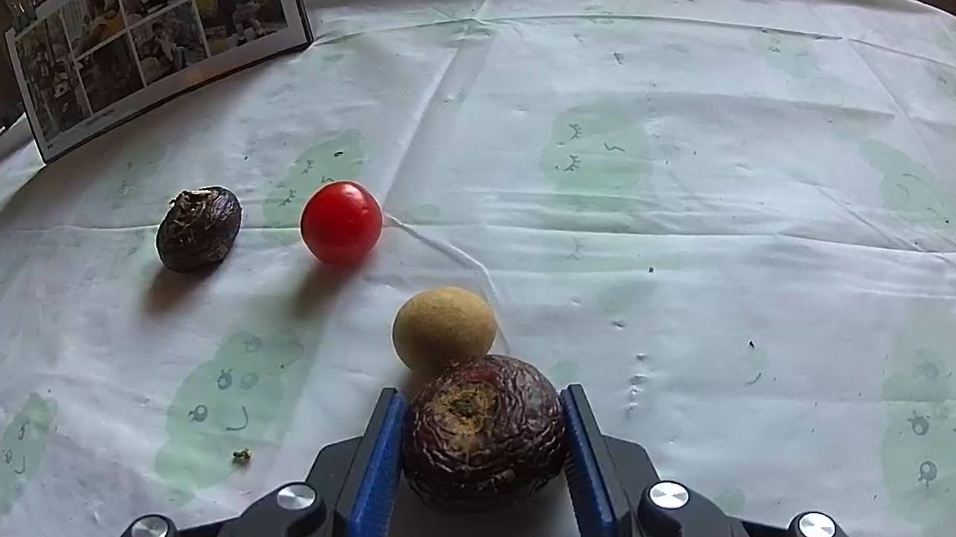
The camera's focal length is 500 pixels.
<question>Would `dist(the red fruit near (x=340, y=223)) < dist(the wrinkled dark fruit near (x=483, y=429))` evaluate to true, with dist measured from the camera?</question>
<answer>no</answer>
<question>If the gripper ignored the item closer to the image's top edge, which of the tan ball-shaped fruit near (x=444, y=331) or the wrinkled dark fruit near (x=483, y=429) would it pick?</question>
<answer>the wrinkled dark fruit</answer>
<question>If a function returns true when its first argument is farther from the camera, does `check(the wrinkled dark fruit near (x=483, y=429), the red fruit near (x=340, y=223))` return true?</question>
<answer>no</answer>
